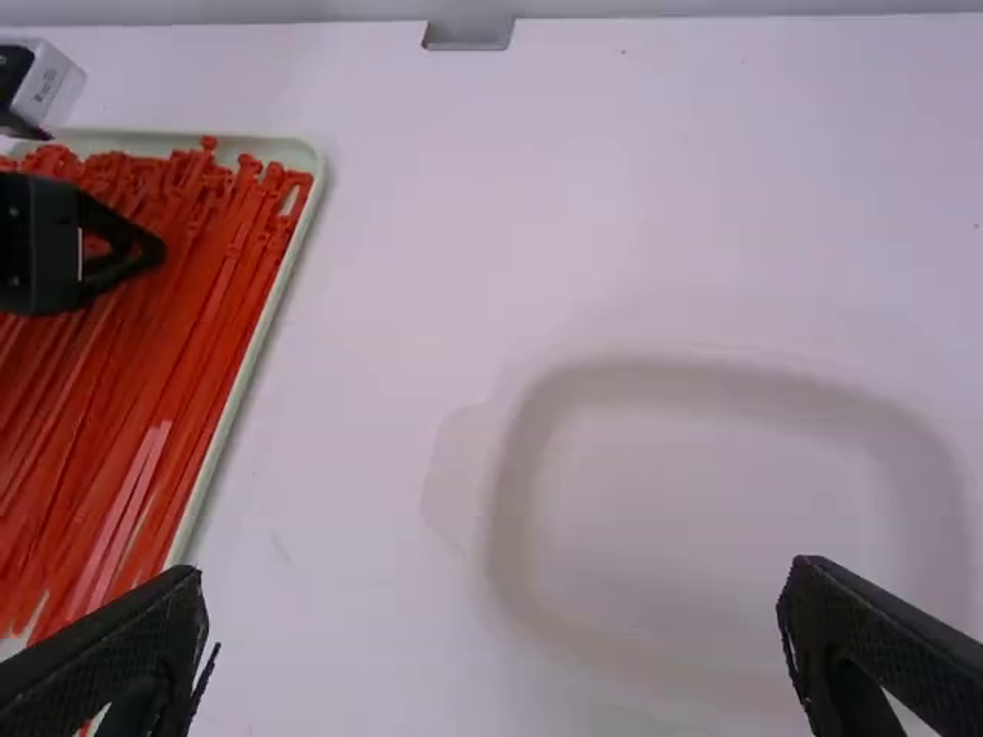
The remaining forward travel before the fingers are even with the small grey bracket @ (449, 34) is 0.427 m.
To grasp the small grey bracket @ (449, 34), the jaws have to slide left.
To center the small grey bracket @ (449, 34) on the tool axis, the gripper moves 0.035 m left and 0.106 m up.
